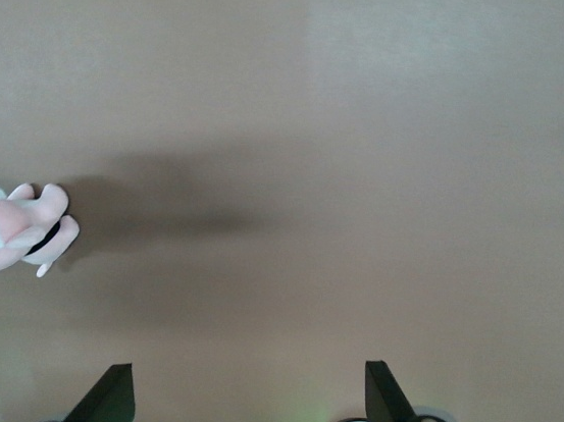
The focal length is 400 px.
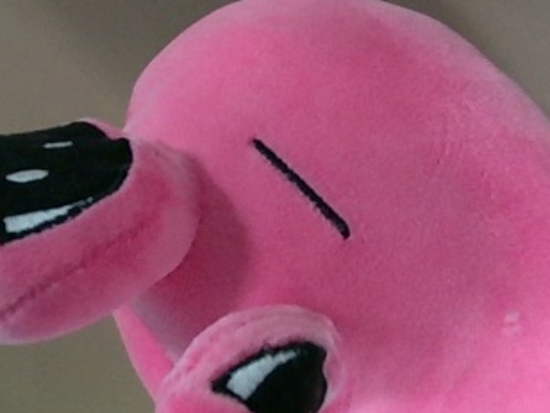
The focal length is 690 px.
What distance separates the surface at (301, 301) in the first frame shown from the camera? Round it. Around 62 cm
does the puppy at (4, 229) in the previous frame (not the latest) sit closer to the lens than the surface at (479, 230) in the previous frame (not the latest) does Yes
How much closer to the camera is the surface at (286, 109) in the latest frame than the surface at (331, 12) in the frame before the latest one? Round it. 32 cm
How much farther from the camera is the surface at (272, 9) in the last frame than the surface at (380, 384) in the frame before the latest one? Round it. 7 cm
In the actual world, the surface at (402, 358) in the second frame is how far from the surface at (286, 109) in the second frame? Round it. Around 7 cm
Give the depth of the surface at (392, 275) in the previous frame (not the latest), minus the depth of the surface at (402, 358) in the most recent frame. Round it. 43 cm
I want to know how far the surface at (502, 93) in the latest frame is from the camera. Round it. Around 18 cm
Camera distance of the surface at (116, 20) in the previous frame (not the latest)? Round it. Around 52 cm
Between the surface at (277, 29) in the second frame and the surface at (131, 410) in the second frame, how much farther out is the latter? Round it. Around 42 cm
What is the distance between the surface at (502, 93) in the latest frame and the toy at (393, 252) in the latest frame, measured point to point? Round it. Around 6 cm
